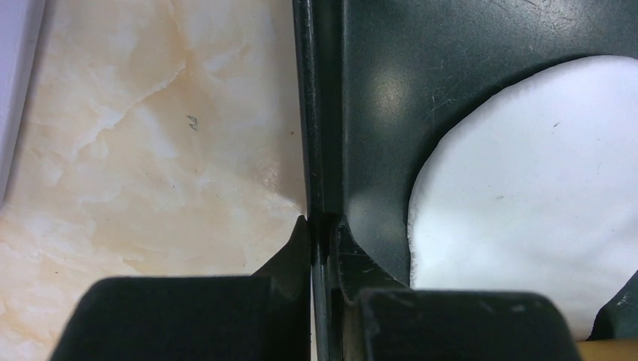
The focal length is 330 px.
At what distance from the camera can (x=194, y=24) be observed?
4.65 inches

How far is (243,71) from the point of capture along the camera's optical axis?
12.6 centimetres

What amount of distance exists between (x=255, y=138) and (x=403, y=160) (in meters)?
0.065

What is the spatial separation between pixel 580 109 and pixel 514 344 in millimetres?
128

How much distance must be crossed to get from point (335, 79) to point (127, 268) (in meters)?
0.149

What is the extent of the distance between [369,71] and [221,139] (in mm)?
68

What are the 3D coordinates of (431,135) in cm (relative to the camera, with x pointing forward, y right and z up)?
(13.5, 4.5, 1.9)

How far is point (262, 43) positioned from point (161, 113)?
0.170ft

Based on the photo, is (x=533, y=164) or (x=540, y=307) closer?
(x=540, y=307)

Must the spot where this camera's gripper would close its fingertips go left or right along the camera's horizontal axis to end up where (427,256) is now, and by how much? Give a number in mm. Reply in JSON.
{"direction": "right", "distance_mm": 51}

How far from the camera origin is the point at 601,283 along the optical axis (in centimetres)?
17.0

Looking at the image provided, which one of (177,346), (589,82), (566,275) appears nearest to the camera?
(177,346)

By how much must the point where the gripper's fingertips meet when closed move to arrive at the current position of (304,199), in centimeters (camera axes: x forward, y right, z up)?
(0.4, -0.9, 1.0)

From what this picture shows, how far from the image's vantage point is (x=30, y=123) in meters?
0.136

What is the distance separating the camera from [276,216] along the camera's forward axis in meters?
0.158

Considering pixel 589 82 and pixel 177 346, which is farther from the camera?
pixel 589 82

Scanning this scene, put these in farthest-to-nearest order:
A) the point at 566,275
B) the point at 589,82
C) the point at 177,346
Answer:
the point at 566,275
the point at 589,82
the point at 177,346

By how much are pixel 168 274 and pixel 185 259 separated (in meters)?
0.016

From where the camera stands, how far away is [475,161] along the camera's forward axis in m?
0.133

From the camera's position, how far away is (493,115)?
0.124 m

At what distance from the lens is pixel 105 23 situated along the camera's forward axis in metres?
0.118

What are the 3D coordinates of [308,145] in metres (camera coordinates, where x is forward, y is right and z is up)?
(0.135, -0.007, 0.014)

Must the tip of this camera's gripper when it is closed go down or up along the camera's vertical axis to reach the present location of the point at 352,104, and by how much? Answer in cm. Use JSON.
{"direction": "up", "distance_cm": 5.0}

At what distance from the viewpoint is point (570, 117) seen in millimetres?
123

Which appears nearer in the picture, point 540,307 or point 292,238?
point 540,307

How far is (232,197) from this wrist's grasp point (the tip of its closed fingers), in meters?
0.045

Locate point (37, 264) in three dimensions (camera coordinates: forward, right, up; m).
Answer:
(0.174, -0.155, -0.045)
